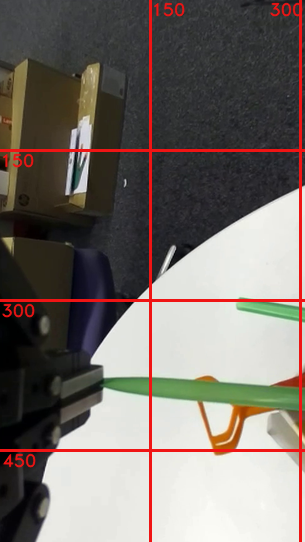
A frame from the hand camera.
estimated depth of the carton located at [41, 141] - 181cm
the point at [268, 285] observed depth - 36cm
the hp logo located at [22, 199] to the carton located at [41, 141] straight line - 26cm
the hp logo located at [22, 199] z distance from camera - 176cm
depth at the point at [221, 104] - 144cm
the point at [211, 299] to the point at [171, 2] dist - 166cm
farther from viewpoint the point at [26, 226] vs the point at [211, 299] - the point at [26, 226]
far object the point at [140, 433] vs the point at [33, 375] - the point at [140, 433]
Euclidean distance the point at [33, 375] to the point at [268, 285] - 28cm
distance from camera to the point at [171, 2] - 170cm
